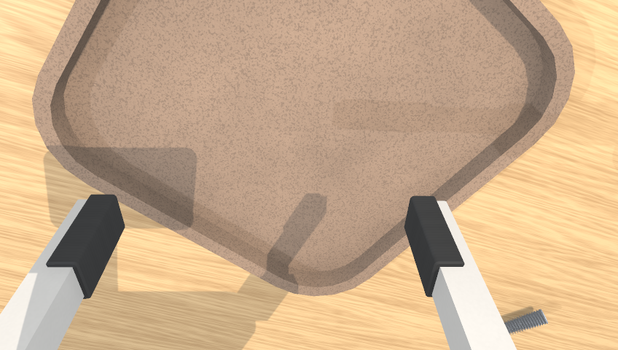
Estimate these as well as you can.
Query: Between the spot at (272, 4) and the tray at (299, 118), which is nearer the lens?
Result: the spot at (272, 4)
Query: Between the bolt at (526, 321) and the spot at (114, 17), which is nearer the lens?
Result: the spot at (114, 17)
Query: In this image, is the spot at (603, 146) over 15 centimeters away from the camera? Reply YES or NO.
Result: YES
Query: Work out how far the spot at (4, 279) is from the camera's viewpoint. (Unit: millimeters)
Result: 261 millimeters
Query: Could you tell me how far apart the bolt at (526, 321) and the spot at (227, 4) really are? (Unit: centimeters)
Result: 26.0 centimeters
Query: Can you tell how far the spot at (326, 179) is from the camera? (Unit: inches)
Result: 8.8 inches
